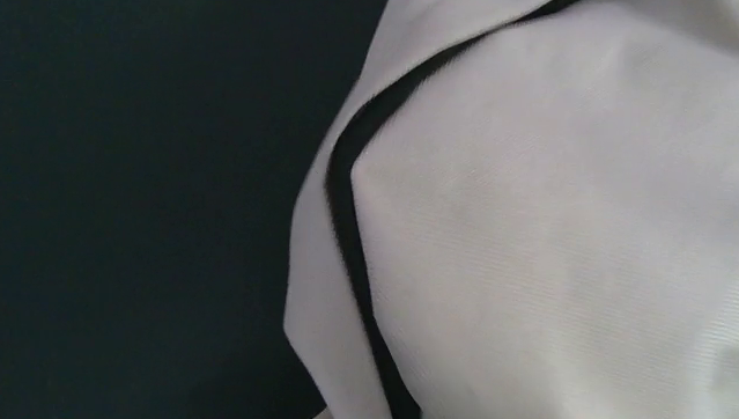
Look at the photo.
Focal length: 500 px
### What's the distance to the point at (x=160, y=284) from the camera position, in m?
The point at (x=160, y=284) sits about 0.201 meters away.

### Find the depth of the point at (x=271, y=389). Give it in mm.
Depth: 199 millimeters.

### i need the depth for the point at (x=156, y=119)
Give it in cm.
Roughly 20.8 centimeters.

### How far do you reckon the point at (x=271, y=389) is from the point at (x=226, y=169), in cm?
The distance is about 8.9 centimeters.

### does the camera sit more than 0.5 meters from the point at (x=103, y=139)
no

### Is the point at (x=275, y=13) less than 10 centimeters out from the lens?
no

